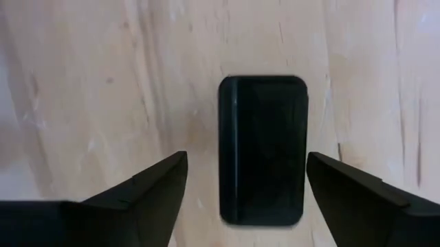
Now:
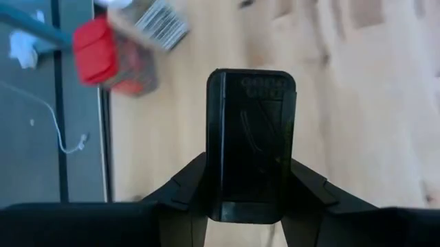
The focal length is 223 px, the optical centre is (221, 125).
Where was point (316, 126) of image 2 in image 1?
[131, 39]
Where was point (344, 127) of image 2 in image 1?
[189, 39]
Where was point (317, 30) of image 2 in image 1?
out of view
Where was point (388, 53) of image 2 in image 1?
out of view
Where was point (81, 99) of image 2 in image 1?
out of view
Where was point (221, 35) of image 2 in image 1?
out of view
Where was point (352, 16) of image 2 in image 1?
out of view
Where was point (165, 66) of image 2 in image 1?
out of view
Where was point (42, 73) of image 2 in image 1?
out of view
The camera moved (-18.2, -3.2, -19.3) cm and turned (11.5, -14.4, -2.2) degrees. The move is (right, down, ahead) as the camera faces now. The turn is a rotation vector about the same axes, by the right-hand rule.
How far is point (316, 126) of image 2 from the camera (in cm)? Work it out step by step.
Same point in image 1: (131, 39)
Lens distortion: small
With the camera's turn undone = (131, 39) rotated by (-11.5, 14.4, 2.2) degrees = (197, 89)
Disparity in x = 197 − 316 = -119 px
Pixels from centre = 197 − 221 = -24 px
Depth = (focal length × move right − pixels from centre × move ahead) ÷ disparity = (223 × (-18.2) − (-24) × (-19.3)) ÷ (-119) = (-4058.6 − 463.2) ÷ (-119) = -4521.8 ÷ (-119) = 38.0 cm
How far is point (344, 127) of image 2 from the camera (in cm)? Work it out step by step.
Same point in image 1: (189, 39)
Lens distortion: small
With the camera's turn undone = (189, 39) rotated by (-11.5, 14.4, 2.2) degrees = (248, 88)
Disparity in x = 248 − 344 = -96 px
Pixels from centre = 248 − 221 = 27 px
Depth = (focal length × move right − pixels from centre × move ahead) ÷ disparity = (223 × (-18.2) − 27 × (-19.3)) ÷ (-96) = (-4058.6 − (-521.1)) ÷ (-96) = -3537.5 ÷ (-96) = 36.8 cm
